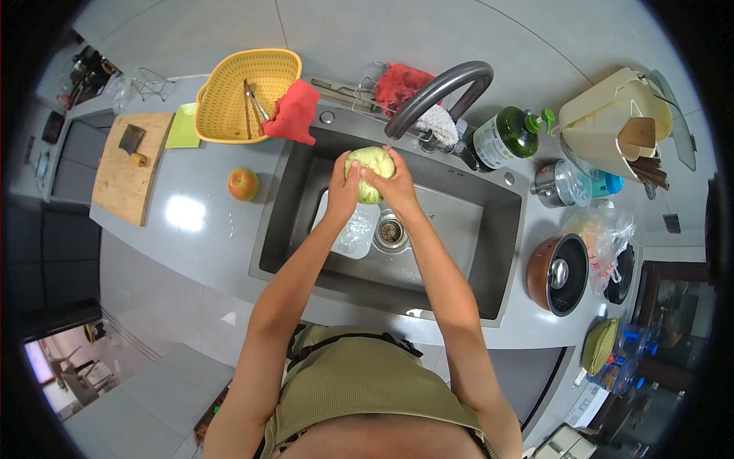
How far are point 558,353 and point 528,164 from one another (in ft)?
2.62

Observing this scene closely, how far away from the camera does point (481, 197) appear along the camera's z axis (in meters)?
0.75

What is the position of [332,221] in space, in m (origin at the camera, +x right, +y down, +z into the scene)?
(-0.053, -0.016, 0.378)

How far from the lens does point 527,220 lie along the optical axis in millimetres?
550

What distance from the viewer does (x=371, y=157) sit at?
0.41 meters

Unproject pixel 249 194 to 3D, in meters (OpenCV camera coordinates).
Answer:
(-0.250, -0.080, 0.458)

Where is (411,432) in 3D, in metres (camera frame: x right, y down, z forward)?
(0.045, 0.197, 0.164)

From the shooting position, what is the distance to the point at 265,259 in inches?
19.51

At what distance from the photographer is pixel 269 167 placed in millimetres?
495

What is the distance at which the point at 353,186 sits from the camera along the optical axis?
0.39m

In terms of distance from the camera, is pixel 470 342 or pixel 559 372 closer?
pixel 470 342

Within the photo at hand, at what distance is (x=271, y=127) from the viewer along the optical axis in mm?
401

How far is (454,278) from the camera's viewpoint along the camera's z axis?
35.5 cm

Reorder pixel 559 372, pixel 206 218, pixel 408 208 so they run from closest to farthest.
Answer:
pixel 408 208 < pixel 206 218 < pixel 559 372

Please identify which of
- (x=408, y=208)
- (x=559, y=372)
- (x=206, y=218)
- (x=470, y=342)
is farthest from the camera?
(x=559, y=372)

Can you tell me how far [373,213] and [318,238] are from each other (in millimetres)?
342

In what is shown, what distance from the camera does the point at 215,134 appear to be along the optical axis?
0.44 m

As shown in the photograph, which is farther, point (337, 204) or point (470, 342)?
point (337, 204)

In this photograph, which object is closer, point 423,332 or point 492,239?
point 423,332

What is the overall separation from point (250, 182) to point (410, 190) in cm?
32.5

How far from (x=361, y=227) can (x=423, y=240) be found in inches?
13.11

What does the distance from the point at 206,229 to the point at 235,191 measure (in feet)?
0.49

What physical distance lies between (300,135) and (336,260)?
1.240 ft
